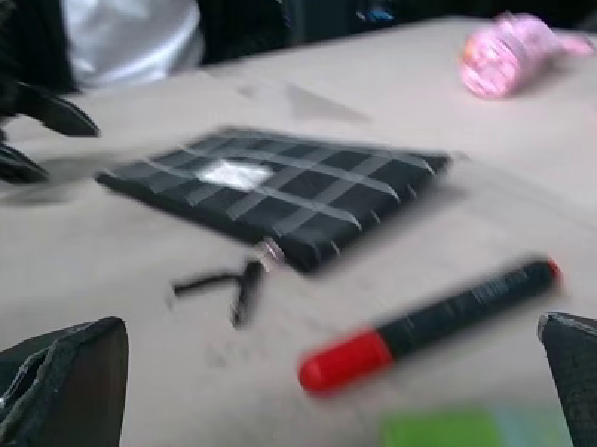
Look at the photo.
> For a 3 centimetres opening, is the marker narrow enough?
Yes
